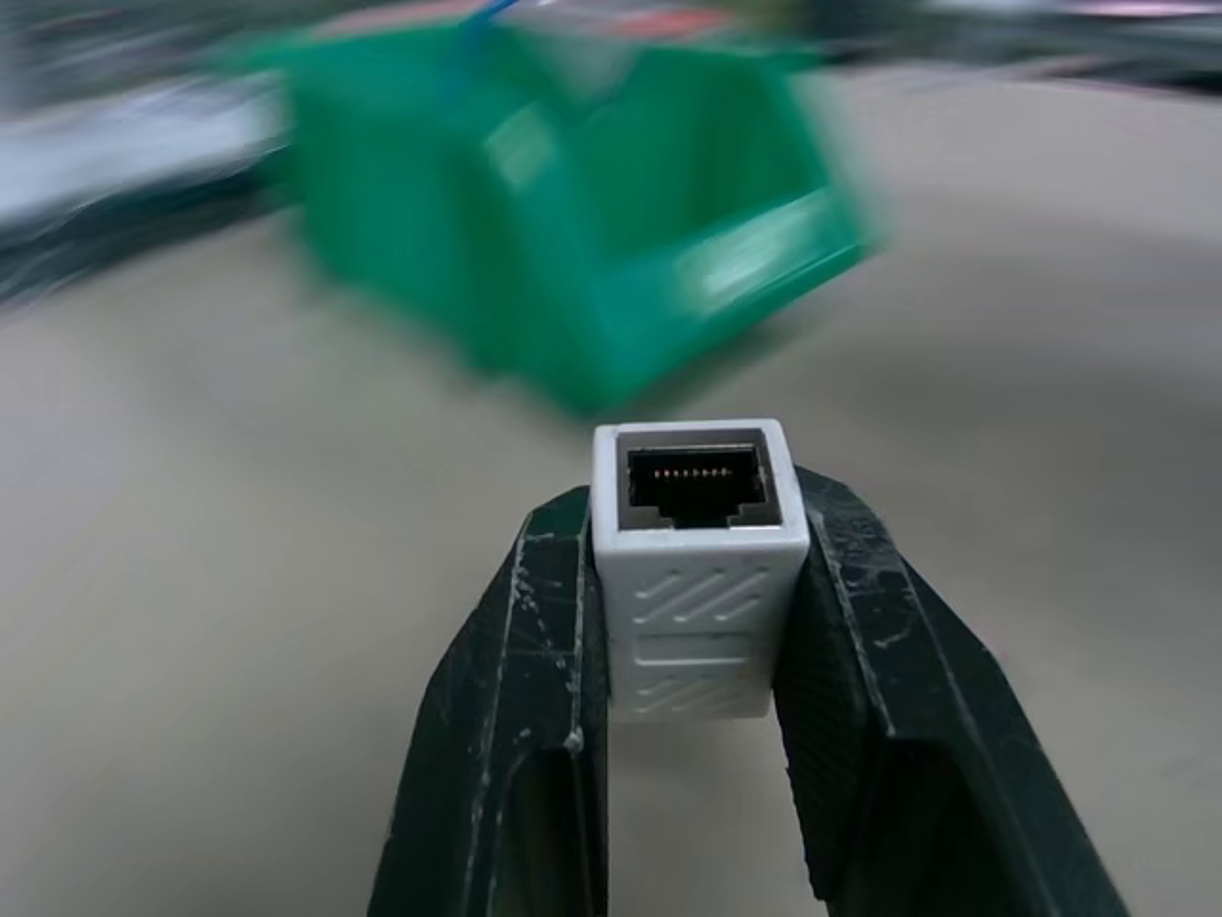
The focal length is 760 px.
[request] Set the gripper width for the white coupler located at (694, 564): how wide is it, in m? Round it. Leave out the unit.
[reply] 0.02
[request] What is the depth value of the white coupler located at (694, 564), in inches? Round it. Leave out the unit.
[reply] 3
